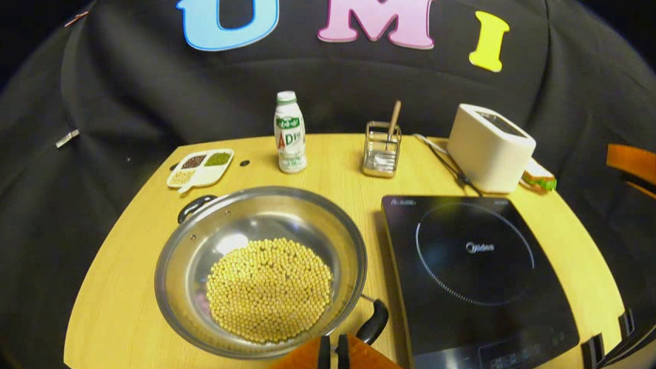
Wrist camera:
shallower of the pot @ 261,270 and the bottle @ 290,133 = the pot
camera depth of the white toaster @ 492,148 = 42.0cm
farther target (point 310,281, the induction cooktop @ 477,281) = point 310,281
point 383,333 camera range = 24.8cm
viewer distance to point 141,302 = 27.1cm
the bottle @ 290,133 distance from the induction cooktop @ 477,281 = 44.1cm
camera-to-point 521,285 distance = 23.2cm
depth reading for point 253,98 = 69.6cm
